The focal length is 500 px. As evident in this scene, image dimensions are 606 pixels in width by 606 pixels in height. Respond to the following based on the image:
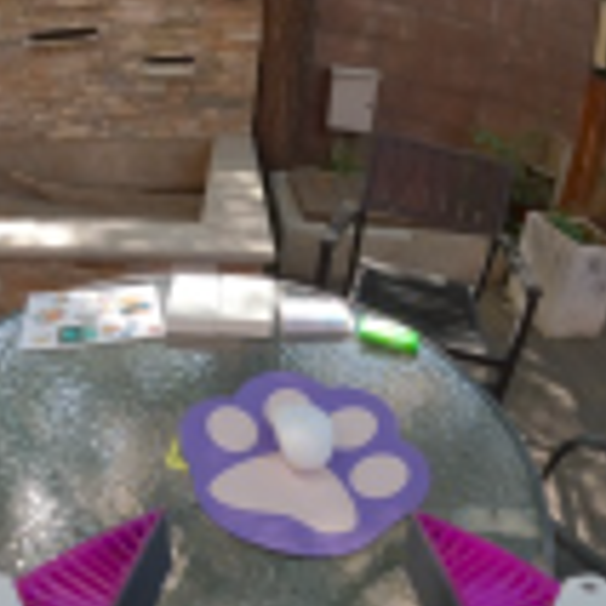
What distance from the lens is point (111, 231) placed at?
160.7 centimetres

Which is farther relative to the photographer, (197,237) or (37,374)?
(197,237)

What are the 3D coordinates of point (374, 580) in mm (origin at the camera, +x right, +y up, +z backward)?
(67, -249, -401)

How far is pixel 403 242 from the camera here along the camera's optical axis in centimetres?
256.3

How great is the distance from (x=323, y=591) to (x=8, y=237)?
1609 mm

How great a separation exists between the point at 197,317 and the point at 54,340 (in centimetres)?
20.8

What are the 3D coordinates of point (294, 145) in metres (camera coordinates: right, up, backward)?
(-0.052, 1.055, -3.237)

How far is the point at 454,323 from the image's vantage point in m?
1.434

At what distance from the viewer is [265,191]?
3.071 m

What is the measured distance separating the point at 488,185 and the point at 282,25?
6.324 feet

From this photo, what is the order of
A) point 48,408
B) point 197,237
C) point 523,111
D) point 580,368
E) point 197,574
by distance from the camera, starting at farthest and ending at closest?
point 523,111
point 580,368
point 197,237
point 48,408
point 197,574

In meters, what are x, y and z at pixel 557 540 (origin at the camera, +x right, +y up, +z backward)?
(0.507, -0.455, -0.809)

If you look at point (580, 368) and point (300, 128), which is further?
point (300, 128)

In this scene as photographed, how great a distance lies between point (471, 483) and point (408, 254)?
2.164 meters

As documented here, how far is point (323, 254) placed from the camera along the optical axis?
126.5 centimetres

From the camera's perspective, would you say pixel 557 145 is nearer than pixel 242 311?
No

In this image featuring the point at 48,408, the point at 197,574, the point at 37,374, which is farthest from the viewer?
the point at 37,374

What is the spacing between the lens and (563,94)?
346.1cm

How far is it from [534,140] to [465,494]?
3.886m

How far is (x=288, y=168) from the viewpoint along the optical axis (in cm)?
326.0

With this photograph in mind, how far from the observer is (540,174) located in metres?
3.494

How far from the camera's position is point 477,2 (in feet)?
10.006

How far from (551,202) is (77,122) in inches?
137.94
